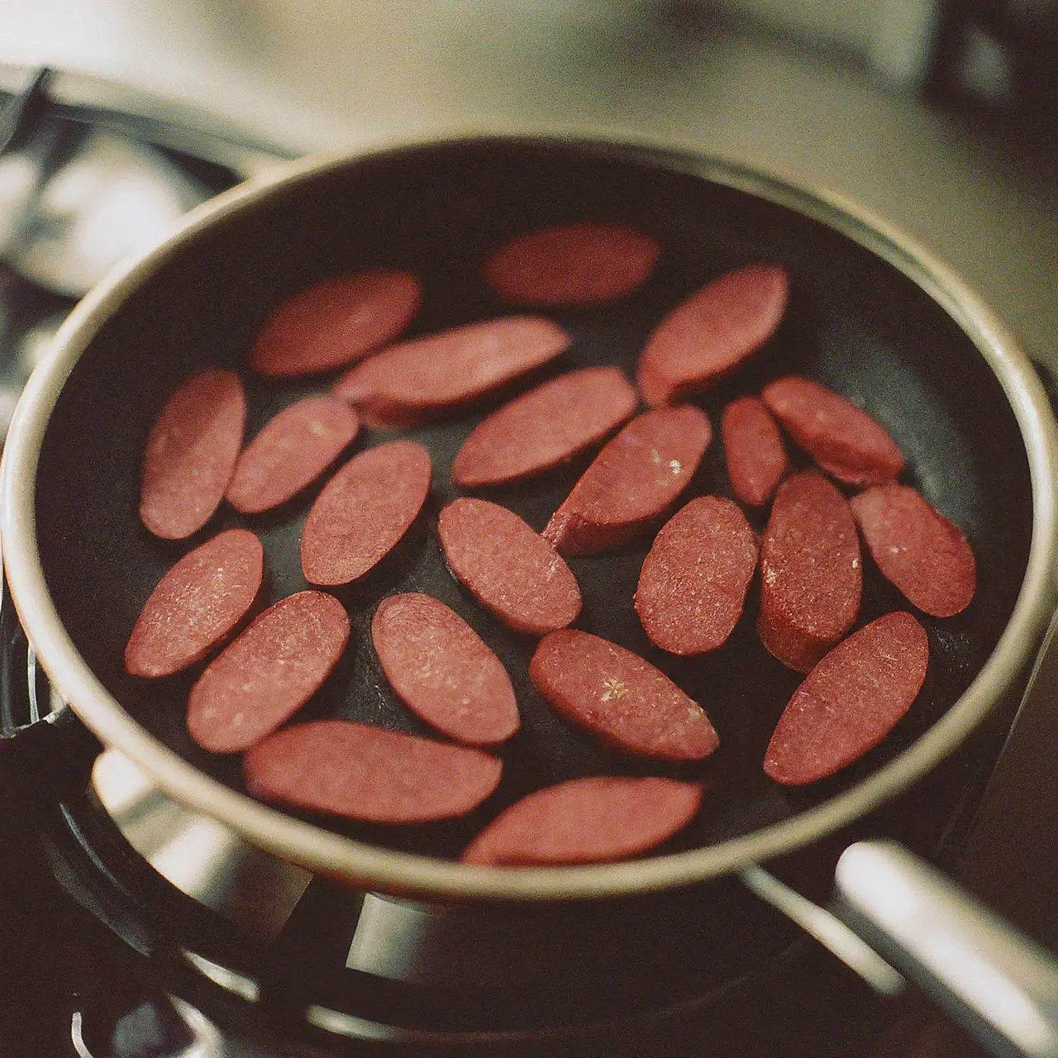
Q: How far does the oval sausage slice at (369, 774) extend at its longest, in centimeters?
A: Around 5.6 centimeters.
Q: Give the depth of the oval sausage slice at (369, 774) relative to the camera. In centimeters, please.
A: Around 32.4 centimeters.
